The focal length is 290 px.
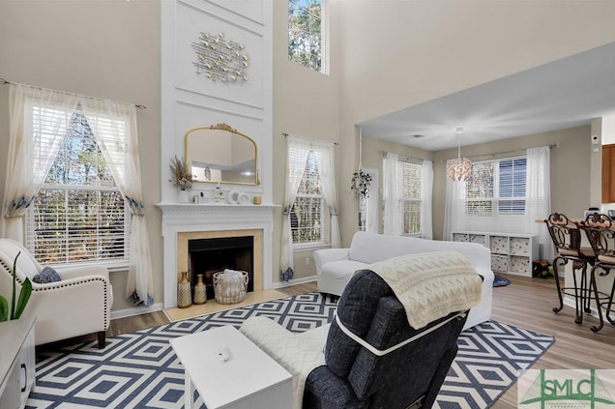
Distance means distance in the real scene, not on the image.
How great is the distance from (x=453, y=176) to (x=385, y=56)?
2442 millimetres

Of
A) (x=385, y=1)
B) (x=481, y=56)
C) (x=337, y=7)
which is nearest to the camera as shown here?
(x=481, y=56)

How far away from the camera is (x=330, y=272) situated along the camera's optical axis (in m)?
3.82

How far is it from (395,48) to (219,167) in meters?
3.21

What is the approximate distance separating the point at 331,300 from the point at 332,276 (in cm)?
36

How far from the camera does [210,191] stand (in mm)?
3977

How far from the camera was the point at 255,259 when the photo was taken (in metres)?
4.38

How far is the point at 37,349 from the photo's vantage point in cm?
255

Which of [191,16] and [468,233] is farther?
[468,233]

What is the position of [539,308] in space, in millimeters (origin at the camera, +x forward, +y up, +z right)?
(3631, -1304, 2892)

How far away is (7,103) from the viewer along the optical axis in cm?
281

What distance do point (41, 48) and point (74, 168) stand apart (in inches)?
48.3

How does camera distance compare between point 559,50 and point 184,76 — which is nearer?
point 559,50

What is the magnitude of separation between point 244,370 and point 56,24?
3.92 metres

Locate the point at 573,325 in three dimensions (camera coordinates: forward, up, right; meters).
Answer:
(3.12, -1.30, 2.86)

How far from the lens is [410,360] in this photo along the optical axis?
3.83 feet

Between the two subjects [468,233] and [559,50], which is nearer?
[559,50]

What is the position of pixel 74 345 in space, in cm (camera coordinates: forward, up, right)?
(263, -128, -210)

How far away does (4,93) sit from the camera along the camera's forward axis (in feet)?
9.21

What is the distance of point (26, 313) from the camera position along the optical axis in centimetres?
228

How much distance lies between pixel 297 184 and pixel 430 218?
3957 mm

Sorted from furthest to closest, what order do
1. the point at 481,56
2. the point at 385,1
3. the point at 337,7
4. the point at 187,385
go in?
the point at 337,7, the point at 385,1, the point at 481,56, the point at 187,385

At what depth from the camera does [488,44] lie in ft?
11.3
